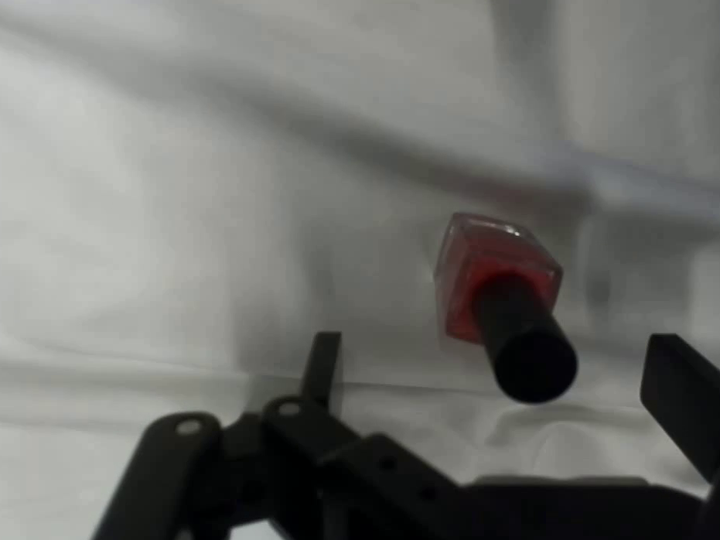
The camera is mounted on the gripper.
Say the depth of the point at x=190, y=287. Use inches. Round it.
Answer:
8 inches
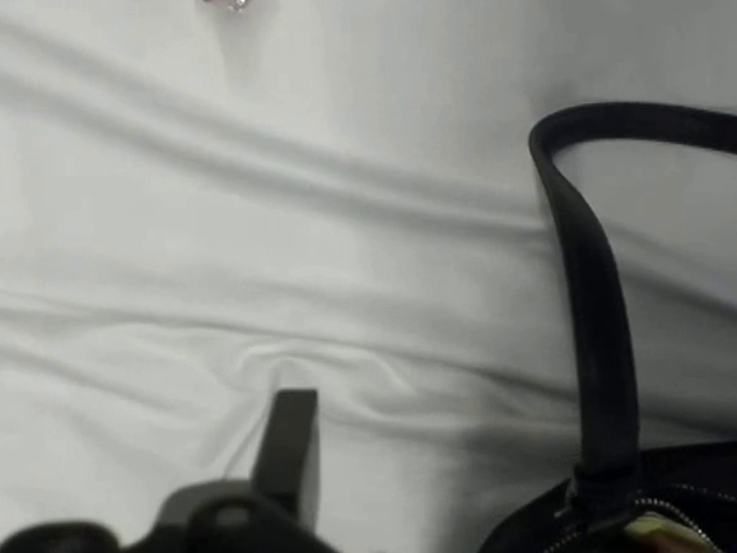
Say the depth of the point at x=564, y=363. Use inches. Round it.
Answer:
16 inches
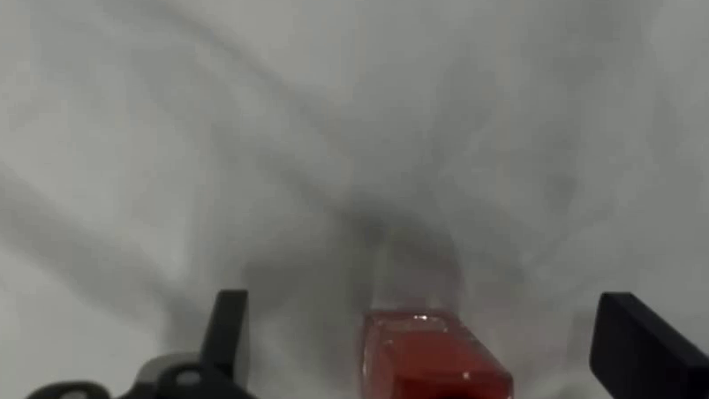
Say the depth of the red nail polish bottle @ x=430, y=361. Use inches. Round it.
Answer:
6 inches
